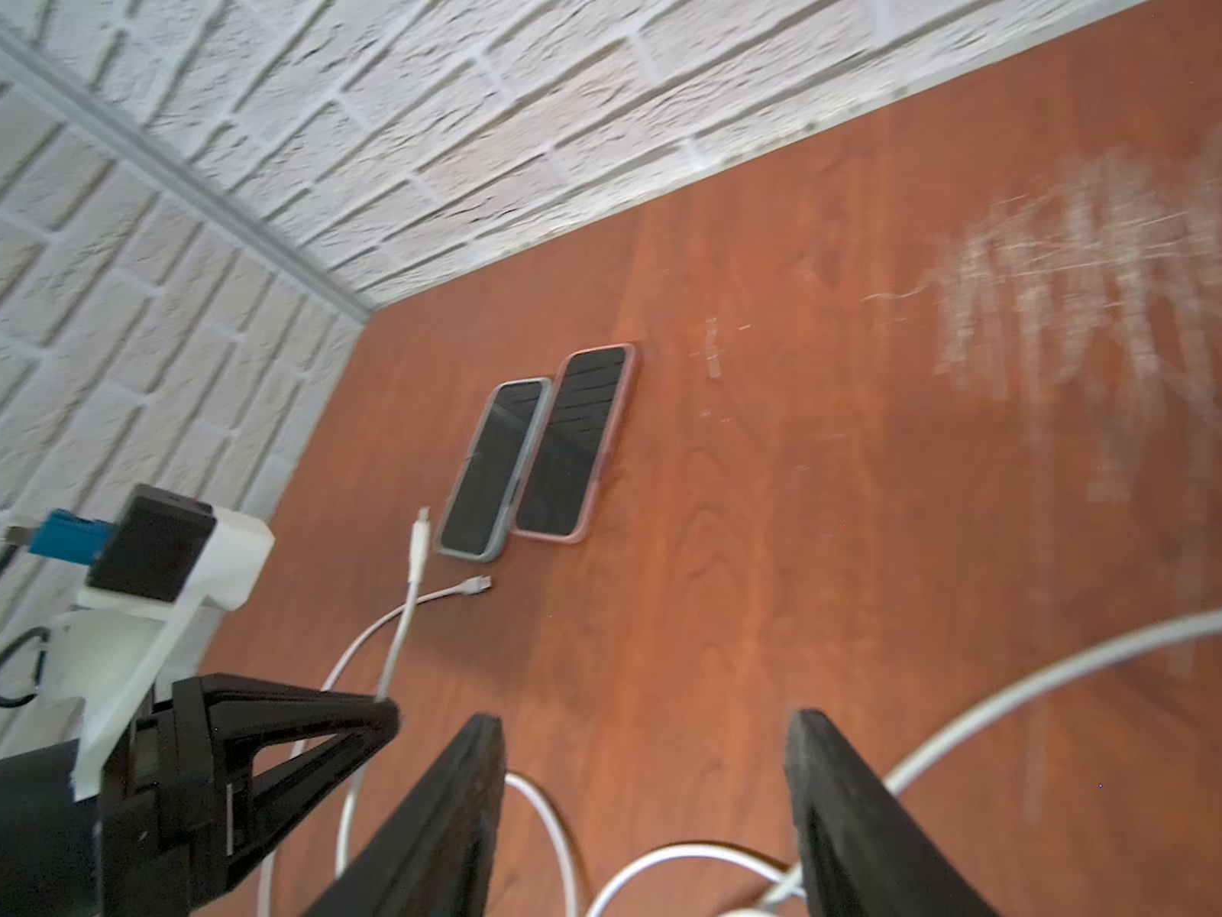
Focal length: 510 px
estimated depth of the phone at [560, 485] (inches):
15
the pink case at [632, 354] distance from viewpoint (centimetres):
41
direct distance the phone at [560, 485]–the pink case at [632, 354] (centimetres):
11
